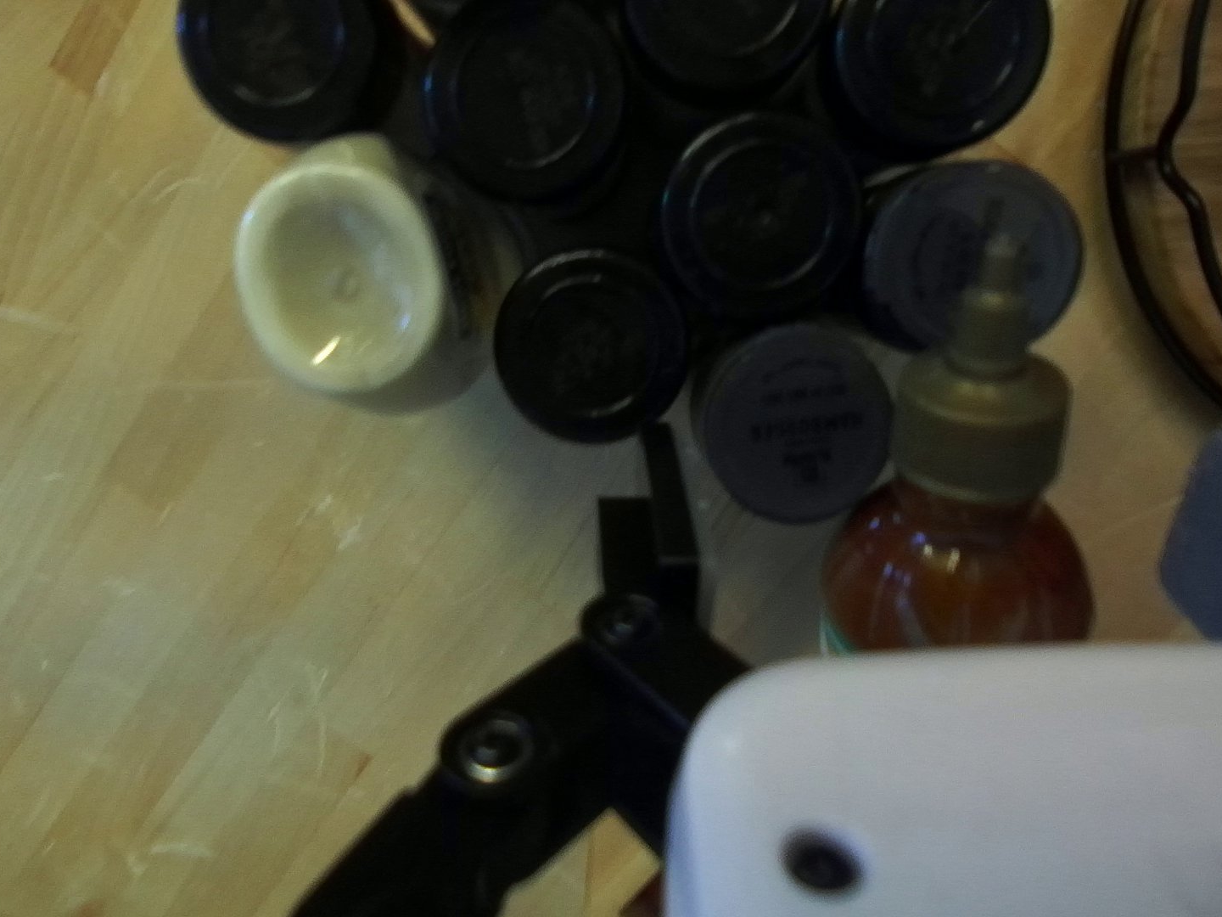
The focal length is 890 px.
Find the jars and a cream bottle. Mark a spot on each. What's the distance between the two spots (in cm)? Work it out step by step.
Jars: pixel (761, 211), depth ≈ 18.9 cm
Cream bottle: pixel (345, 280), depth ≈ 16.9 cm
Gap across the image ≈ 8.5 cm
Depth gap = 18.9 − 16.9 = 2.0 cm
Straight-line distance = √(gap across the image² + depth gap²) = √(8.5² + 2.0²) = 8.7 cm
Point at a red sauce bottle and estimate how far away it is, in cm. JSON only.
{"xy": [955, 571], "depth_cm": 18.5}
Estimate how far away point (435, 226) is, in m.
0.175
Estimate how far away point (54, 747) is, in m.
0.344
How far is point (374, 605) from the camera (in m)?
0.326
